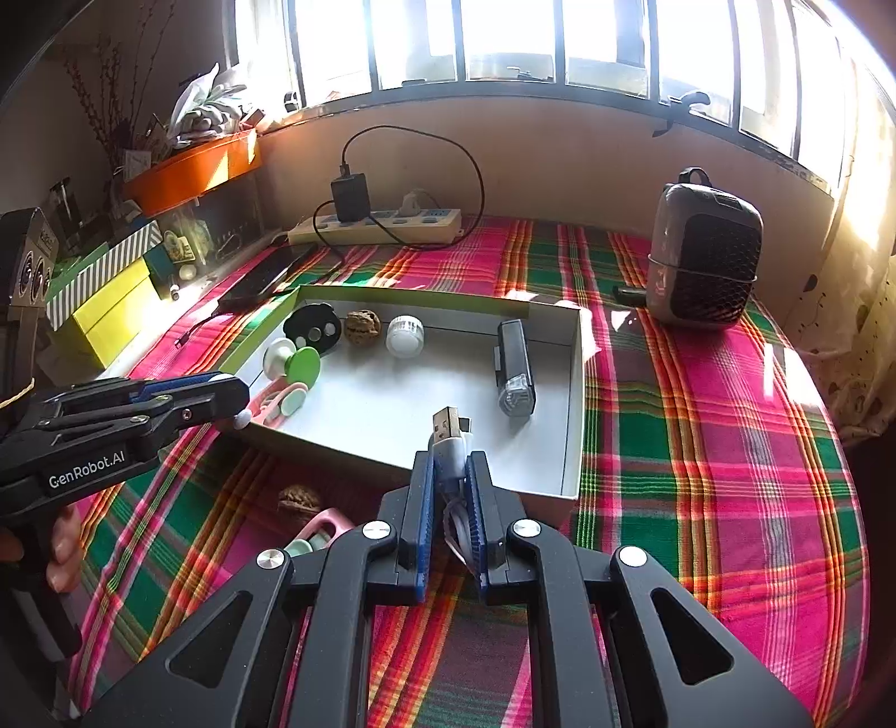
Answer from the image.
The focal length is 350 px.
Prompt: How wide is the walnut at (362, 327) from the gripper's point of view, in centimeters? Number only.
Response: 3.0

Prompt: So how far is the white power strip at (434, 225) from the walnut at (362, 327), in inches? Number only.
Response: 8.7

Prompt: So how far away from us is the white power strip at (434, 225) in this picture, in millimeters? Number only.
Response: 405

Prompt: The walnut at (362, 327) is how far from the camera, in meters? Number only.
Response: 0.253

